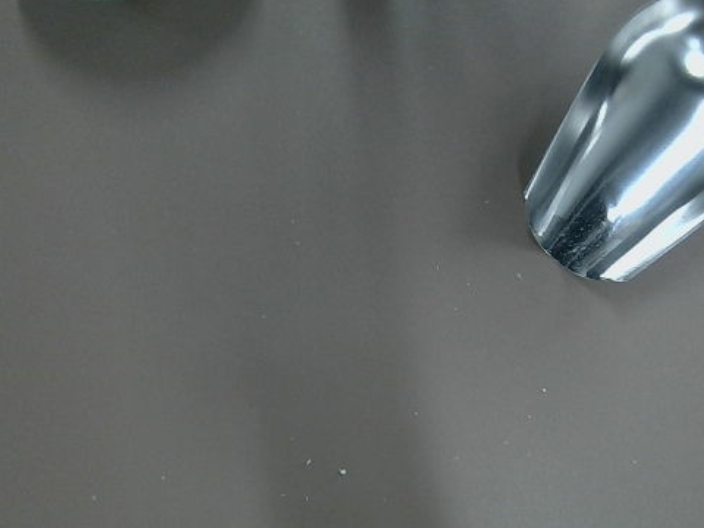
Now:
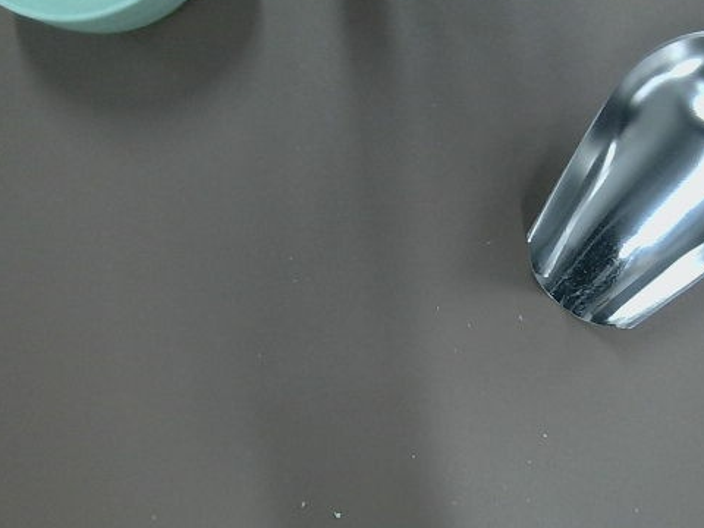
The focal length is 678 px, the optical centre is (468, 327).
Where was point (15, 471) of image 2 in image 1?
[25, 434]
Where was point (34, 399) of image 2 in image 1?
[42, 363]
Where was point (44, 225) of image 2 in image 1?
[49, 192]
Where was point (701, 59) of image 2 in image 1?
[692, 15]
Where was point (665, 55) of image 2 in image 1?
[656, 11]
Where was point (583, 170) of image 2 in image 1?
[576, 129]
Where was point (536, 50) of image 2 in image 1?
[529, 11]
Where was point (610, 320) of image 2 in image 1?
[605, 275]
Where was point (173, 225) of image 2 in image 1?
[176, 189]
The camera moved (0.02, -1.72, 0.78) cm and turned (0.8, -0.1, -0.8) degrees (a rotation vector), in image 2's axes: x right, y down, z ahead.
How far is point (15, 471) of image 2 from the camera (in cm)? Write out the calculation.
Match in image 1: (25, 434)
Lens distortion: small
With the camera's turn undone = (25, 434) rotated by (-0.8, 0.1, 0.8) degrees = (24, 437)
Parallax in y = 437 - 471 = -34 px
Pixels from centre = 437 - 327 = 110 px
Depth = (focal length * move down - pixels from centre * move ahead) / parallax = (678 * (-1.72) - 110 * 0.78) / (-34) = (-1166.16 - 85.8) / (-34) = -1251.96 / (-34) = 36.8 cm
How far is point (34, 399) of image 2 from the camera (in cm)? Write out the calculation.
Match in image 1: (42, 363)
Lens distortion: small
With the camera's turn undone = (42, 363) rotated by (-0.8, 0.1, 0.8) degrees = (43, 367)
Parallax in y = 367 - 399 = -32 px
Pixels from centre = 367 - 327 = 40 px
Depth = (focal length * move down - pixels from centre * move ahead) / parallax = (678 * (-1.72) - 40 * 0.78) / (-32) = (-1166.16 - 31.2) / (-32) = -1197.36 / (-32) = 37.4 cm
